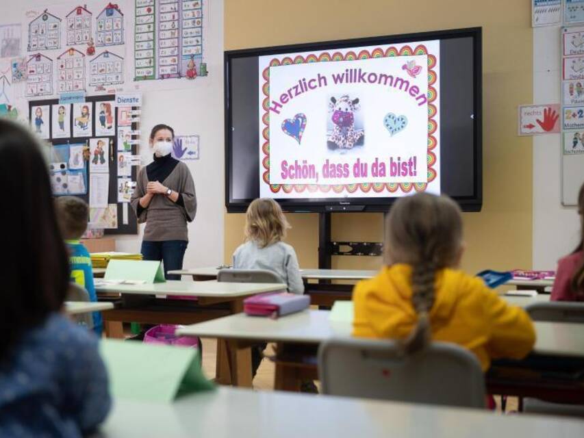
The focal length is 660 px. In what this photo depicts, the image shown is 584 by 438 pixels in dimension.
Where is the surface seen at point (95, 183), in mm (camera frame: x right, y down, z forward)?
(-1669, -299, 5637)

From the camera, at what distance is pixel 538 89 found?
4.44 meters

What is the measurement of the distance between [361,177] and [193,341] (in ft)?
5.94

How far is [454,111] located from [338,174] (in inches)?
35.6

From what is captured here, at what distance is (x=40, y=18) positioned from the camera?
5.94 metres

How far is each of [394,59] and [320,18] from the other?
0.77 m

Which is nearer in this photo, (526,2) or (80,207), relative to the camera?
(80,207)

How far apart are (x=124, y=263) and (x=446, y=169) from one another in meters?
2.31

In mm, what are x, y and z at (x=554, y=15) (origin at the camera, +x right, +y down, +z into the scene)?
(1740, -1348, 4379)

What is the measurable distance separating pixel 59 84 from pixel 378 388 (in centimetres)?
531

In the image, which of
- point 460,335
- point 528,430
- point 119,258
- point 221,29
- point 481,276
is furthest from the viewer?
point 221,29

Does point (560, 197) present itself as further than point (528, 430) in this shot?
Yes

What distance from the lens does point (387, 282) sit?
1.33 metres

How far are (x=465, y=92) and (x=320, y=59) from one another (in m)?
1.06

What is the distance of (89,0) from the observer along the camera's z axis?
5.75 meters

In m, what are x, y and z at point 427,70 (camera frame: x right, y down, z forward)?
(0.91, -1.00, 4.44)

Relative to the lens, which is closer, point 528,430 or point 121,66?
point 528,430

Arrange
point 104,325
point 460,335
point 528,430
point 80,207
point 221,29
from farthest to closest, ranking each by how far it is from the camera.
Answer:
point 221,29
point 104,325
point 80,207
point 460,335
point 528,430

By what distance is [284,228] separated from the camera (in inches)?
129

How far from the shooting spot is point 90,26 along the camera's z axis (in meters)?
5.75

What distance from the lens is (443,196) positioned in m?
1.43

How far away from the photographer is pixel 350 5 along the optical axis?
16.0ft

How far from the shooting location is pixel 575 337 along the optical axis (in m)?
1.48
